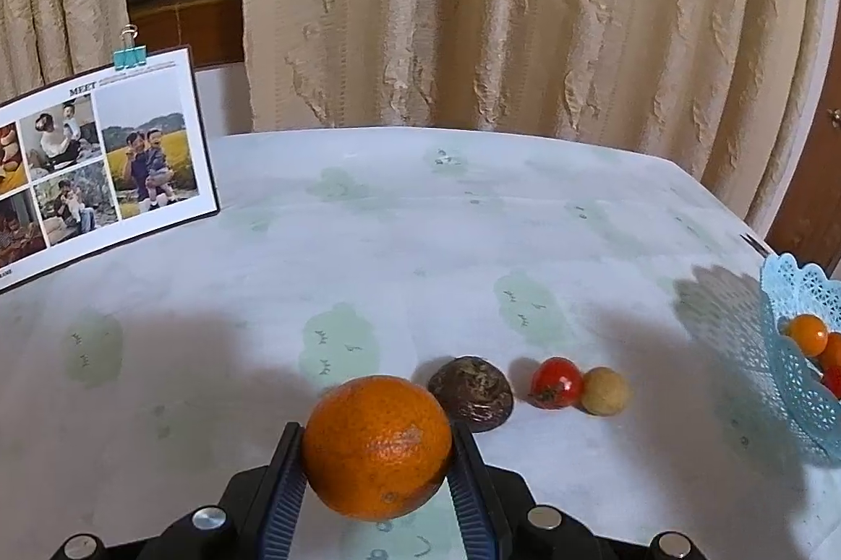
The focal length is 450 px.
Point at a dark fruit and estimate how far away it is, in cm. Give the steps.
Position in the image: (467, 386)
Opposite edges: (450, 362), (499, 425)
Size in the image = √((499 − 450)² + (425 − 362)²) = 80 px
Real size ≈ 3.7 cm
Depth = focal length × real size ÷ size in the image = 450 × 3.7 ÷ 80 = 20.8 cm
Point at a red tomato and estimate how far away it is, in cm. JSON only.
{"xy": [555, 386], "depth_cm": 20.1}
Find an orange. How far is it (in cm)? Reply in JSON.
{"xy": [379, 441], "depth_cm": 9.8}
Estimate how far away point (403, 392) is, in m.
0.108
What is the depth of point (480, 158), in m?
0.418
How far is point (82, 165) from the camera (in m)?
0.266
